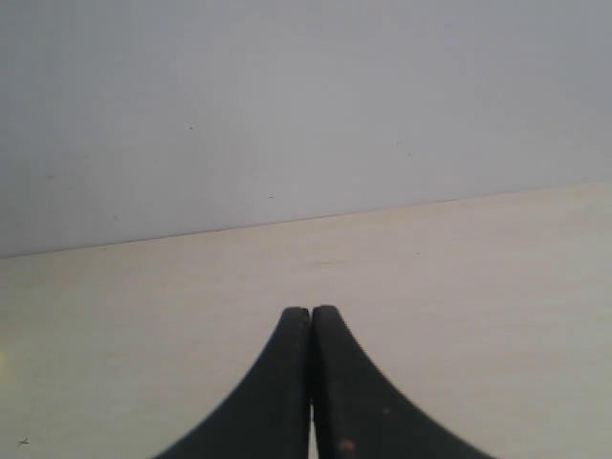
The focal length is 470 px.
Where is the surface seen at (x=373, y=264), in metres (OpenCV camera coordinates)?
(0.073, 0.057, 0.500)

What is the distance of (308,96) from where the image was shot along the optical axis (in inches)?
21.48

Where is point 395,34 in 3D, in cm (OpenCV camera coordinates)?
(9.8, -19.1, 51.3)

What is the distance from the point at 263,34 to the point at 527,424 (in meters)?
0.431

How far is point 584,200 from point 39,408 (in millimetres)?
598

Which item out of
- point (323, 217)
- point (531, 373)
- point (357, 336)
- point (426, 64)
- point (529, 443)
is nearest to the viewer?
point (529, 443)

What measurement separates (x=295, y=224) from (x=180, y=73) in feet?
0.753

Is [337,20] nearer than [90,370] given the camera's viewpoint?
No

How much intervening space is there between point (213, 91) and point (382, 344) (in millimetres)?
337

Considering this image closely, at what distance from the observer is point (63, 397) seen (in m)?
0.386

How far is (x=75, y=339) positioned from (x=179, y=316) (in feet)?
0.325

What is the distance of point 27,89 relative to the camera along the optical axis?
54.2 centimetres

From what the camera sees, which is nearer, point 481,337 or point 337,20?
point 481,337

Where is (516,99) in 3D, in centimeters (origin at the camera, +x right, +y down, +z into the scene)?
(24.5, -12.8, 54.9)

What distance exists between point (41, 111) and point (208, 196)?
0.214 m

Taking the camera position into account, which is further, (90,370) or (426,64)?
(426,64)

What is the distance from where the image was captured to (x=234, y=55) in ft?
1.718

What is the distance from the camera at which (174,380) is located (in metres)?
0.385

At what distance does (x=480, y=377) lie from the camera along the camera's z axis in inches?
13.50

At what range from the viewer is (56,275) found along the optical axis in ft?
1.898

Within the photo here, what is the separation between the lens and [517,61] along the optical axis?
1.733 ft

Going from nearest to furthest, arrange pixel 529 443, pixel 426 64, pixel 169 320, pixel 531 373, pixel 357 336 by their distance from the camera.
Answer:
pixel 529 443 → pixel 531 373 → pixel 357 336 → pixel 169 320 → pixel 426 64

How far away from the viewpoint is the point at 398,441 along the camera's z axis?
6.3 cm
